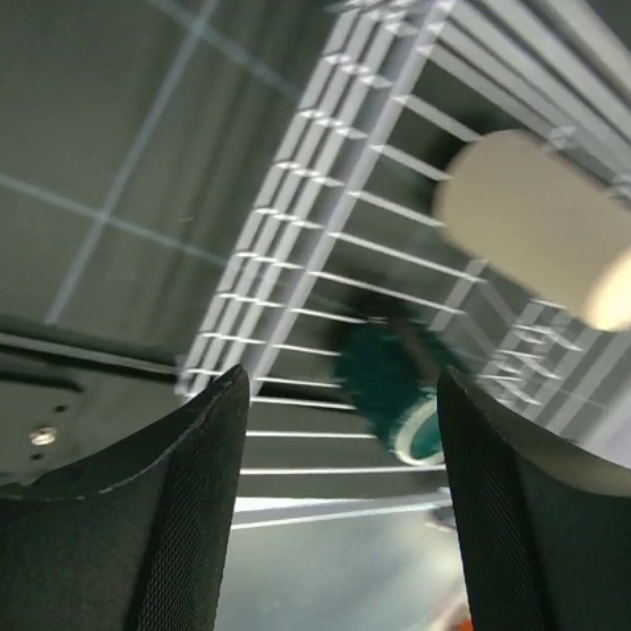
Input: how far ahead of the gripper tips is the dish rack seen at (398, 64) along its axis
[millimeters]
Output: 229 millimeters
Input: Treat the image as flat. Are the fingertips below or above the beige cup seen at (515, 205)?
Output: Below
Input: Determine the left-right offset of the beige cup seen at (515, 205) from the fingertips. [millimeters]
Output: 100 millimeters right
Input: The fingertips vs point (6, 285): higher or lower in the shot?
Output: Lower
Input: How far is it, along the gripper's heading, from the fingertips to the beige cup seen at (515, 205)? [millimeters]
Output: 163 millimeters
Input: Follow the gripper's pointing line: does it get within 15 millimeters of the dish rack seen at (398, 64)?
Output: No
